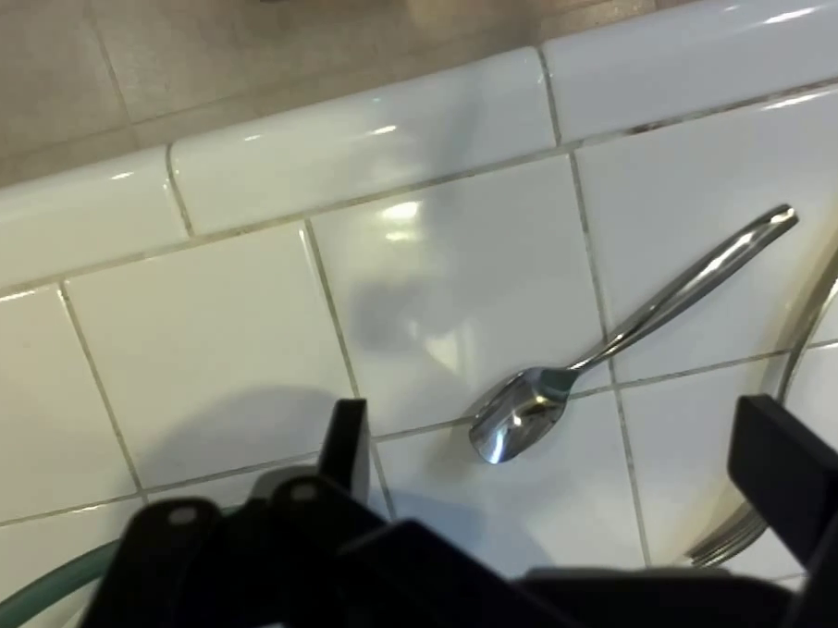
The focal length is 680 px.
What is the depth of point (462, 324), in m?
0.30
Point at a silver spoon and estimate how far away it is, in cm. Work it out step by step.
Location: (519, 414)
Edge pixels: (476, 449), (732, 235)
Size in pixels = √((732 - 476)² + (449 - 235)²) = 334 px
True size ≈ 14.0 cm
Depth = focal length · true size / size in pixels = 680 · 14.0 / 334 = 28.5 cm
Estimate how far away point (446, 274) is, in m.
0.29
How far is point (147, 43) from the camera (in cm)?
122.4
